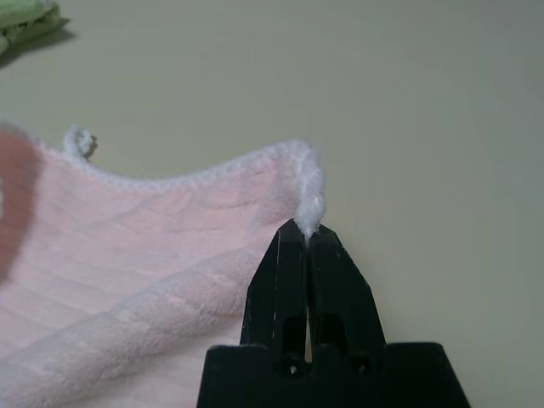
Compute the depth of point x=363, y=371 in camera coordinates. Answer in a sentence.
The distance from the camera to point x=363, y=371 is 3 inches.

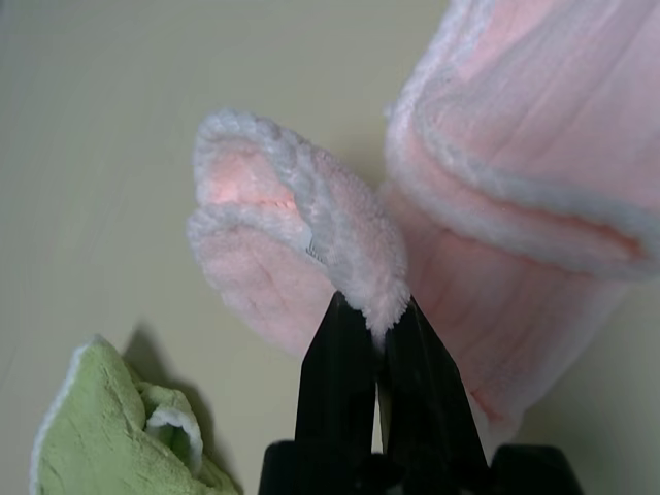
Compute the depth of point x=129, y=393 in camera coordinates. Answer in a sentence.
The distance from the camera to point x=129, y=393 is 10 inches.

